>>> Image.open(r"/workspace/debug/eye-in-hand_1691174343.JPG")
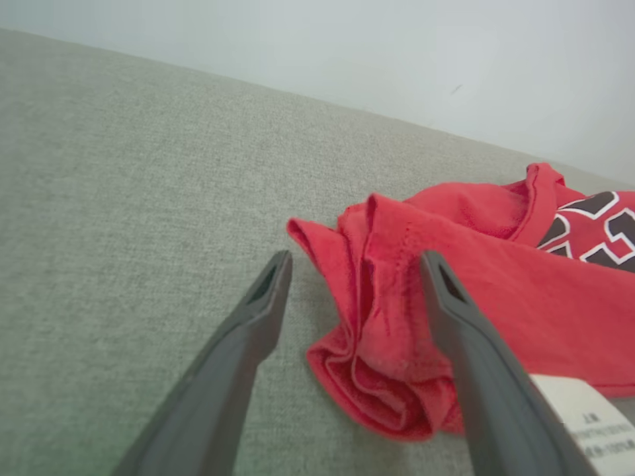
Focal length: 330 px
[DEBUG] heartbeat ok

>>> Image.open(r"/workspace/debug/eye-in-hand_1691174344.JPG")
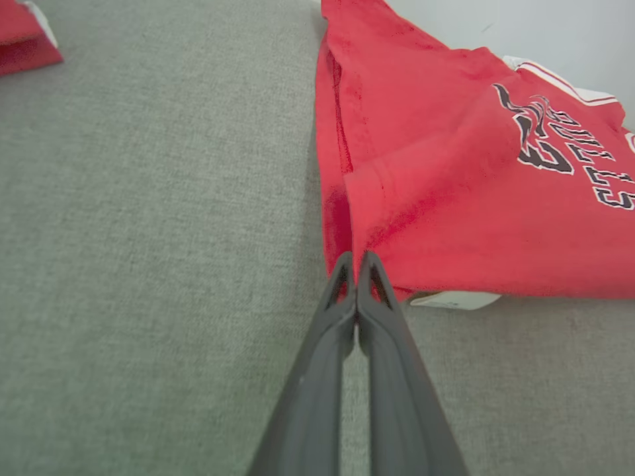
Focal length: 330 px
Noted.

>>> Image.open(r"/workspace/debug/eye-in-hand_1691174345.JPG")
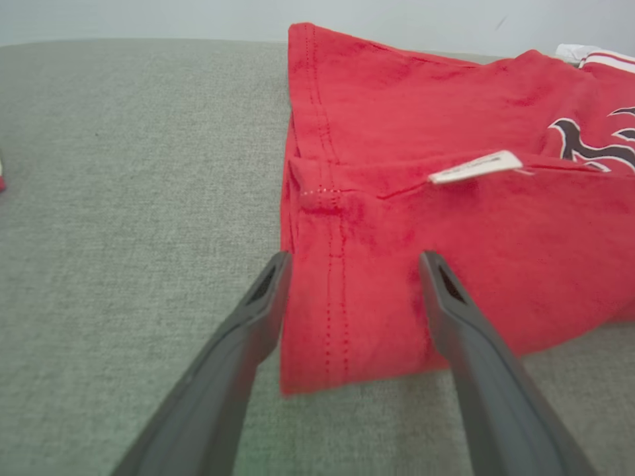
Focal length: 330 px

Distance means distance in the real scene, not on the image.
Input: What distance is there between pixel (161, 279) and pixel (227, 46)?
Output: about 9 inches
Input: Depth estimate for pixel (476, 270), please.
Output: about 4 inches
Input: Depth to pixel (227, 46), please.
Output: about 10 inches
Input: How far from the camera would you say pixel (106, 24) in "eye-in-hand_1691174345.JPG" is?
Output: about 17 inches
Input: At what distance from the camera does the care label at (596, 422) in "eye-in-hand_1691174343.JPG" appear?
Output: about 3 inches
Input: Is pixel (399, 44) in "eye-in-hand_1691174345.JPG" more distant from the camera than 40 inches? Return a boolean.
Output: false
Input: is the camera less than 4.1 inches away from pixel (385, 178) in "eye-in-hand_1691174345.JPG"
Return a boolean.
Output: false
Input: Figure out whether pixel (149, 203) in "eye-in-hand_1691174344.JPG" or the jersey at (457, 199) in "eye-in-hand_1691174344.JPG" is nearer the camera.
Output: pixel (149, 203) in "eye-in-hand_1691174344.JPG"
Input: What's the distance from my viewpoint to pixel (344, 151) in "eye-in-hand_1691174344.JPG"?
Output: about 7 inches
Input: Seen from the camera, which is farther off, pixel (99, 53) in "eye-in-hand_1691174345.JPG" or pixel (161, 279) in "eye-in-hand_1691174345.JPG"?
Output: pixel (99, 53) in "eye-in-hand_1691174345.JPG"
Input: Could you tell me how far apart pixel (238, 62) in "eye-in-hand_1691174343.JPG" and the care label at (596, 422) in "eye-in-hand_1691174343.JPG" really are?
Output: about 17 inches
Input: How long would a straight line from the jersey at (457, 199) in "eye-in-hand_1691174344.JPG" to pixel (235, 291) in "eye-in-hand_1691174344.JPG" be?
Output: about 5 inches
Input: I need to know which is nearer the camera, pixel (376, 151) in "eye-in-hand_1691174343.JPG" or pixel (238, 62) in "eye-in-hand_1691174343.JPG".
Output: pixel (376, 151) in "eye-in-hand_1691174343.JPG"
